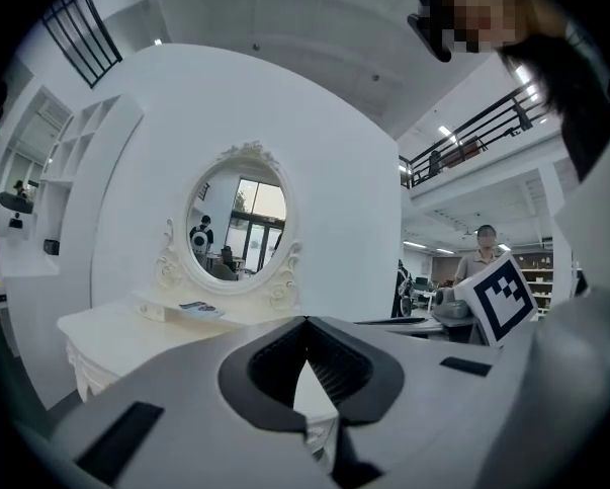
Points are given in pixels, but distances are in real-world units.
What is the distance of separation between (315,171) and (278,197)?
239 millimetres

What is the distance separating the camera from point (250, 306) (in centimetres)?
61.5

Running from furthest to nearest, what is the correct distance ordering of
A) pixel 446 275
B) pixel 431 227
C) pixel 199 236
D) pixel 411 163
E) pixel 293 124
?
1. pixel 446 275
2. pixel 431 227
3. pixel 411 163
4. pixel 293 124
5. pixel 199 236

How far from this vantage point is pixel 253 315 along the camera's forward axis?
57.0cm

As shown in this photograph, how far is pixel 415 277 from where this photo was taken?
434.2cm

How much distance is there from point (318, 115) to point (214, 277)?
3.552 feet

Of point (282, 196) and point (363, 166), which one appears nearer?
point (282, 196)

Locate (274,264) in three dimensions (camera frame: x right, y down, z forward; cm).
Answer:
(-13.0, 8.7, 64.1)

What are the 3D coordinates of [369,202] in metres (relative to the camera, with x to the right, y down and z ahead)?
(0.367, -0.235, 0.805)

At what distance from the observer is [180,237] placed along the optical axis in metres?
0.57

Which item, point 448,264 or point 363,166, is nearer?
point 363,166

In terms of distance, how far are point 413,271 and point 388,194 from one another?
4.79 metres

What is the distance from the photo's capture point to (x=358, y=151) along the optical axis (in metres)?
0.81

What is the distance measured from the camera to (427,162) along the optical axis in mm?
2801

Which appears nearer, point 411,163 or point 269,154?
point 269,154

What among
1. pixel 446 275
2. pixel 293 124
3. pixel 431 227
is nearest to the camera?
pixel 293 124

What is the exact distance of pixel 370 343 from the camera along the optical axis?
65 mm

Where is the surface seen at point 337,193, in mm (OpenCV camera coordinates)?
(169, -265, 761)

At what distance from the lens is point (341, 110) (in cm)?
82.2

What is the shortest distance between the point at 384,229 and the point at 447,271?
5.58 metres

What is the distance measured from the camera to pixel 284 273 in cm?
65.3

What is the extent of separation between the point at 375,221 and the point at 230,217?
0.76 m

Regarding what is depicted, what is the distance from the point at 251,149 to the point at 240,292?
0.66 meters
